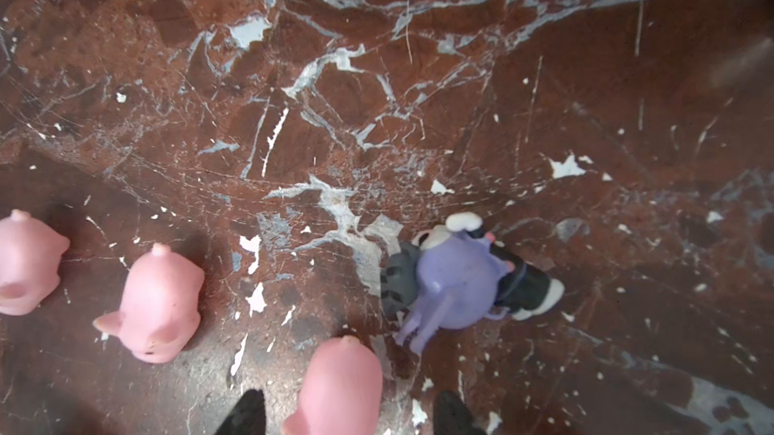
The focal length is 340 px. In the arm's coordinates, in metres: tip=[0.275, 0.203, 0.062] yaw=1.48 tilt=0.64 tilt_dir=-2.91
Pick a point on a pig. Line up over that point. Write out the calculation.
Pig: pixel (332, 426)
Where the gripper would land: (360, 370)
Gap right in the image: about -0.009 m
Gap up in the image: about -0.018 m
Image right, in the arm's axes = (cos(yaw), sin(yaw)) = (cos(1.48), sin(1.48)) = (0.091, 0.996)
Image up, in the arm's axes = (-sin(yaw), cos(yaw)) = (-0.996, 0.091)
Move = gap right * image right + gap up * image up = -0.009 * (0.091, 0.996) + (-0.018) * (-0.996, 0.091) = (0.017, -0.011) m
Target = tip + move = (0.275, 0.203) + (0.017, -0.011) = (0.292, 0.192) m
Distance to move = sqrt(0.017^2 + (-0.011)^2) = 0.02025 m
Lined up before the move (within 0.02 m)? 0.02025 >= 0.02, so no
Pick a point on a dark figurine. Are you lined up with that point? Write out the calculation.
Dark figurine: pixel (450, 276)
Where the gripper would land: (360, 370)
Gap right in the image: about 0.032 m
Gap up in the image: about 0.032 m
Image right, in the arm's axes = (cos(yaw), sin(yaw)) = (cos(1.48), sin(1.48)) = (0.091, 0.996)
Image up, in the arm's axes = (-sin(yaw), cos(yaw)) = (-0.996, 0.091)
Move = gap right * image right + gap up * image up = 0.032 * (0.091, 0.996) + 0.032 * (-0.996, 0.091) = (-0.029, 0.035) m
Target = tip + move = (0.275, 0.203) + (-0.029, 0.035) = (0.246, 0.238) m
Distance to move = sqrt((-0.029)^2 + 0.035^2) = 0.045 m
Lined up (within 0.02 m)? 0.045 >= 0.02, so no
